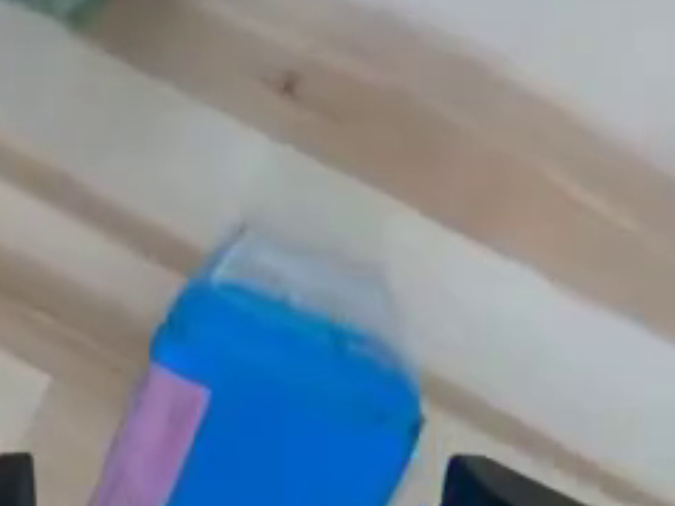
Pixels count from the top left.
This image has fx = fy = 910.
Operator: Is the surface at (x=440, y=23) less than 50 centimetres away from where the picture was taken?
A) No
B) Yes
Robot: B
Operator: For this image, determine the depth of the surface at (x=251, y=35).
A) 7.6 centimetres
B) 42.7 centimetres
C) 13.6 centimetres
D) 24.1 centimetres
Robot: D
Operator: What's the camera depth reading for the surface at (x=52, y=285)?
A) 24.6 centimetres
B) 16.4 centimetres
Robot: A
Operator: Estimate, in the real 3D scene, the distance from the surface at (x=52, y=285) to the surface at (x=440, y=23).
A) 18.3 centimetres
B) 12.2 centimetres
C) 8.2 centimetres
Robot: B
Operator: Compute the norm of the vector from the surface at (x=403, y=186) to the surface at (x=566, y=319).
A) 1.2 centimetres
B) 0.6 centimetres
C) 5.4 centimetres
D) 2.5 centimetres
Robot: C
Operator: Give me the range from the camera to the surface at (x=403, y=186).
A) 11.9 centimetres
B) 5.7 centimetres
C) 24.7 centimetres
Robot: C
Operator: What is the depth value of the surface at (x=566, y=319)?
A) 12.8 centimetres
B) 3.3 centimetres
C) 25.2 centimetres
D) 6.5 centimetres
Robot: C
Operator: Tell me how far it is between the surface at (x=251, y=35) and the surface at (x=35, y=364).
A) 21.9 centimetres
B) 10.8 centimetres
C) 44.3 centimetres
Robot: B
